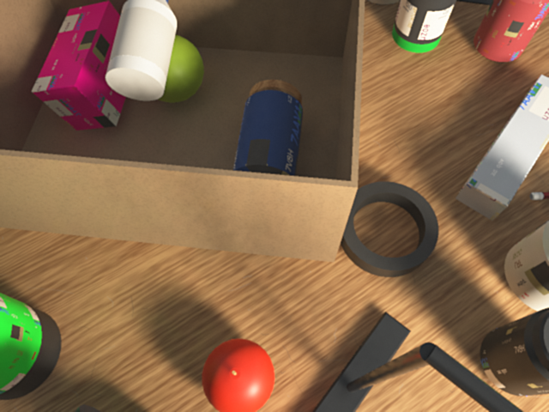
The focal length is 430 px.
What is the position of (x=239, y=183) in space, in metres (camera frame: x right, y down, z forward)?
(-0.027, -0.017, 0.331)

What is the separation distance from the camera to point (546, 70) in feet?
1.90

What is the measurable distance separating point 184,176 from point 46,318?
0.23 m

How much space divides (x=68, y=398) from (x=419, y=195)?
0.41 m

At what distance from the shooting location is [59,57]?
0.50 meters

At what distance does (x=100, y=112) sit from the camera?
50.7 cm

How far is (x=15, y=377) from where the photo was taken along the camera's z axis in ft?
1.24

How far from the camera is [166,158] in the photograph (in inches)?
20.83

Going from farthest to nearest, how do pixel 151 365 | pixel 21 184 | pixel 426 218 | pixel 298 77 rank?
pixel 298 77
pixel 426 218
pixel 151 365
pixel 21 184

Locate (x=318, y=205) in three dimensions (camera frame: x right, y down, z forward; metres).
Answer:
(0.036, 0.000, 0.350)

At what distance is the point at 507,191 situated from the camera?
18.10 inches

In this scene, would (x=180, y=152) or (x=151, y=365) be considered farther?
(x=180, y=152)

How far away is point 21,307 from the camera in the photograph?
0.39 m

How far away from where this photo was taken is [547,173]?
0.51 meters

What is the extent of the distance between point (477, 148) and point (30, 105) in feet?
1.84

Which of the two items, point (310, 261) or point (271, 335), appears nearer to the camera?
point (271, 335)

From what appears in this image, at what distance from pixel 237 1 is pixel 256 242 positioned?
305 mm
